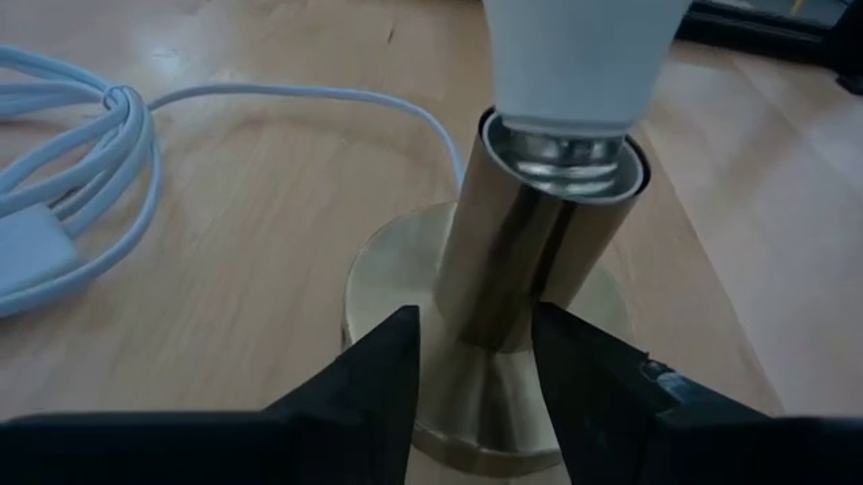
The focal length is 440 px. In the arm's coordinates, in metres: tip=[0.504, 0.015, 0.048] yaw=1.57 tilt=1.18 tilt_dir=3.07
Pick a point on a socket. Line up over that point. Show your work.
Socket: pixel (533, 290)
Where the gripper would land: (474, 322)
Gap right in the picture ≈ 0.012 m
Gap up in the picture ≈ 0.002 m
Picture right, in the arm's axes = (cos(yaw), sin(yaw)) = (cos(1.57), sin(1.57)) = (0.001, 1.000)
Picture up, in the arm's axes = (-sin(yaw), cos(yaw)) = (-1.000, 0.001)
Move = gap right × picture right + gap up × picture up = 0.012 × (0.001, 1.000) + 0.002 × (-1.000, 0.001) = (-0.002, 0.012) m
New position = tip + move = (0.504, 0.015) + (-0.002, 0.012) = (0.502, 0.027) m
Distance to move = √((-0.002)² + 0.012²) = 0.012 m
Already lined up (within 0.02 m)? 0.012 < 0.02, so yes
